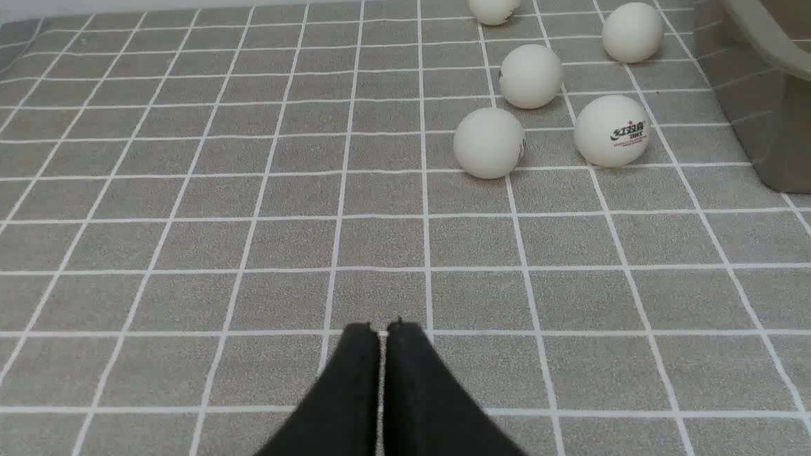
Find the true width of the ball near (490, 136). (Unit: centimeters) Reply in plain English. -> A grasp on the ball near (490, 136) requires a jaw opening of about 3.9 centimeters.
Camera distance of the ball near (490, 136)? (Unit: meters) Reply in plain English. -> The depth of the ball near (490, 136) is 0.349 meters.
